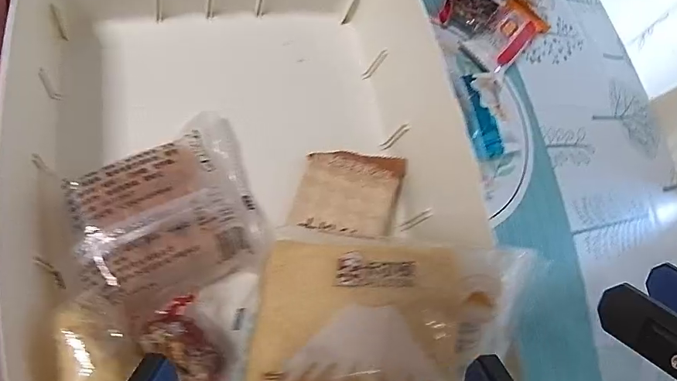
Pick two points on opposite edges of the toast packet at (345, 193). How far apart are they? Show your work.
Real span: about 6.5 cm
Endpoints: (297, 188), (399, 199)
Span in the image = sqrt((399 - 297)^2 + (199 - 188)^2) = 103 px
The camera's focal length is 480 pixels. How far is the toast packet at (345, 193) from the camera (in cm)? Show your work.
Distance from the camera = focal length * real span / span in the image = 480 * 6.5 / 103 = 30.3 cm
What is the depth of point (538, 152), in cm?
38.2
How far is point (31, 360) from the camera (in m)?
0.18
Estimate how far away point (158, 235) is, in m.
0.24
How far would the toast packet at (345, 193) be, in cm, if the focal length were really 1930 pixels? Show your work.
Distance from the camera = focal length * real span / span in the image = 1930 * 6.5 / 103 = 121.8 cm
